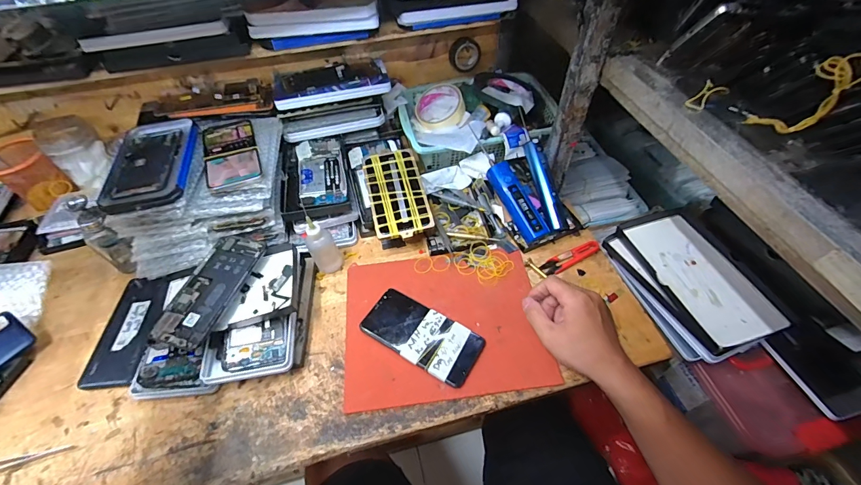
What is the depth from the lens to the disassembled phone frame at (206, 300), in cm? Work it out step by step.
Edges: (245, 238), (168, 347)
Real size across the line of sight ≈ 17.1 cm
Size in pixels = √((245 − 168)² + (347 − 238)²) = 133 px
Focal length ≈ 370 px
Depth = focal length × real size / size in pixels = 370 × 17.1 / 133 = 47.6 cm
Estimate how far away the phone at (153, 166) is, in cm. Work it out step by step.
Edges: (100, 208), (196, 124)
Real size across the line of sight ≈ 17.7 cm
Size in pixels = √((196 − 100)² + (208 − 124)²) = 128 px
Depth = focal length × real size / size in pixels = 370 × 17.7 / 128 = 51.2 cm
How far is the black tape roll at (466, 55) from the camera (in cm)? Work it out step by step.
Edges: (464, 36), (464, 73)
Real size across the line of sight ≈ 6.6 cm
Size in pixels = 73 − 36 = 37 px
Depth = focal length × real size / size in pixels = 370 × 6.6 / 37 = 66.0 cm
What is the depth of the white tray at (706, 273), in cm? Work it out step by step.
Edges: (645, 222), (759, 338)
Real size across the line of sight ≈ 21.3 cm
Size in pixels = √((759 − 645)² + (338 − 222)²) = 163 px
Depth = focal length × real size / size in pixels = 370 × 21.3 / 163 = 48.3 cm
